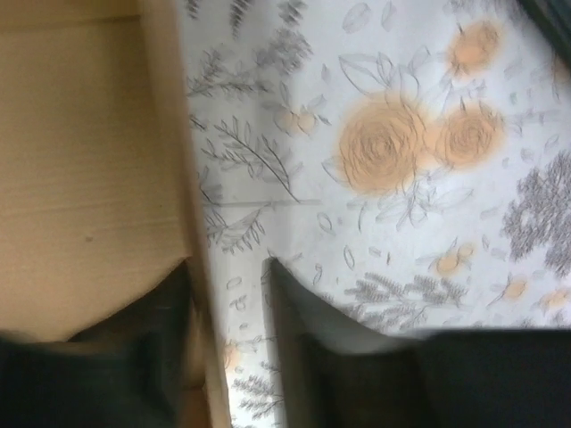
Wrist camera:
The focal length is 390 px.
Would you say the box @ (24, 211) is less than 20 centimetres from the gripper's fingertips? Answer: yep
